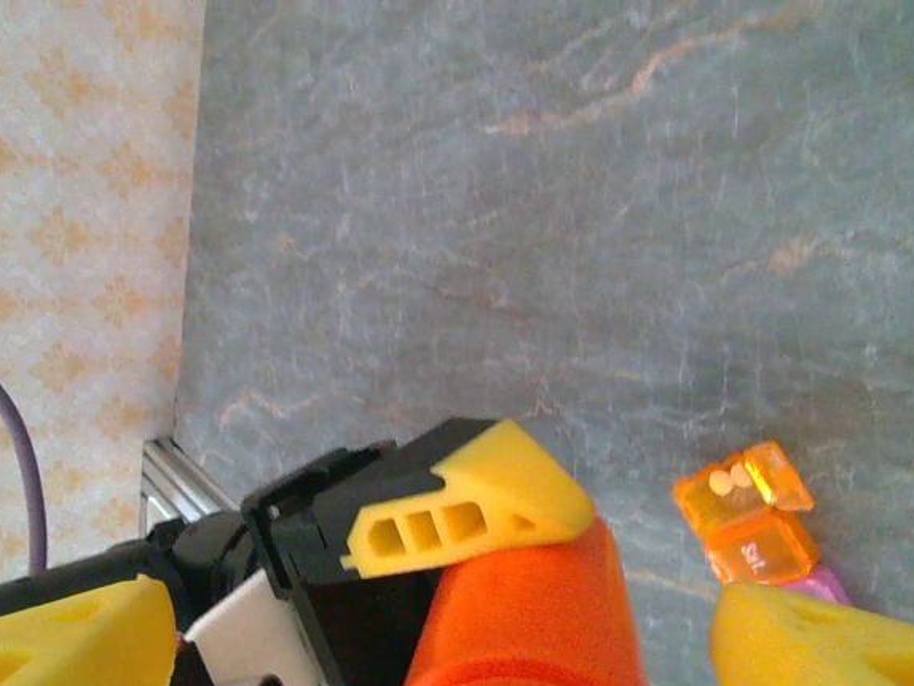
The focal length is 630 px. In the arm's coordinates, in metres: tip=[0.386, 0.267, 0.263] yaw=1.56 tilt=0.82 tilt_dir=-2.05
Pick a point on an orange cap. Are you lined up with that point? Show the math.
Orange cap: at (525, 677)
Where the gripper would land if lowered straight down: (828, 410)
Offset right in the image ≈ 0.001 m
Offset up in the image ≈ -0.018 m
Image right, in the arm's axes = (cos(yaw), sin(yaw)) = (cos(1.56), sin(1.56)) = (0.011, 1.000)
Image up, in the arm's axes = (-sin(yaw), cos(yaw)) = (-1.000, 0.011)
Move = offset right × image right + offset up × image up = 0.001 × (0.011, 1.000) + (-0.018) × (-1.000, 0.011) = (0.018, 0.001) m
New position = tip + move = (0.386, 0.267) + (0.018, 0.001) = (0.404, 0.268) m
Length of the move = √(0.018² + 0.001²) = 0.018 m
Lined up (within 0.02 m)? 0.018 < 0.02, so yes
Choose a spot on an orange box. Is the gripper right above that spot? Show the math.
Orange box: at (771, 549)
Where the gripper would land if lowered straight down: (828, 410)
Offset right in the image ≈ -0.014 m
Offset up in the image ≈ -0.060 m
Image right, in the arm's axes = (cos(yaw), sin(yaw)) = (cos(1.56), sin(1.56)) = (0.011, 1.000)
Image up, in the arm's axes = (-sin(yaw), cos(yaw)) = (-1.000, 0.011)
Move = offset right × image right + offset up × image up = -0.014 × (0.011, 1.000) + (-0.060) × (-1.000, 0.011) = (0.060, -0.015) m
New position = tip + move = (0.386, 0.267) + (0.060, -0.015) = (0.446, 0.252) m
Length of the move = √(0.060² + (-0.015)²) = 0.062 m
Lined up (within 0.02 m)? 0.062 ≥ 0.02, so no
